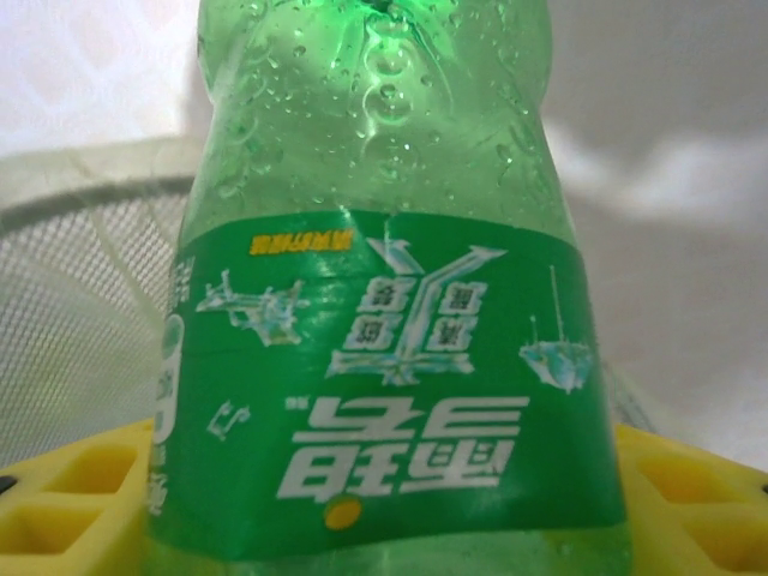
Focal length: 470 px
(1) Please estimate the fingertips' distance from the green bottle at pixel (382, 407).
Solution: approx. 4.5 cm
